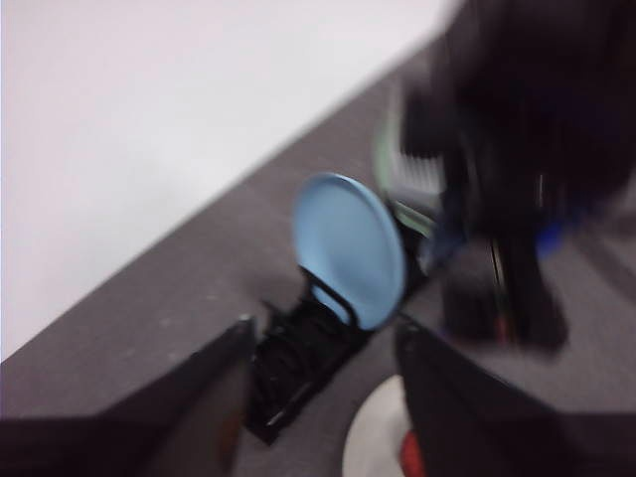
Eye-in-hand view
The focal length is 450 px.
[request] Depth estimate for the rack at (287,369), please. Use m. Roughly is fine. Reply in plain English.
[reply] Its depth is about 0.56 meters.
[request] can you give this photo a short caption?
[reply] a dim, tilted view from a gripper over a dark surface with some dishes on it.
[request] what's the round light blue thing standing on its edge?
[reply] a plate
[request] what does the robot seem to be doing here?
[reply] it looks like it's working on putting dishes in a rack.
[request] In terms of depth, which comes first from the camera: the point at (307,325) or the point at (408,100)? Reply in plain English.
[reply] The point at (408,100) is nearer.
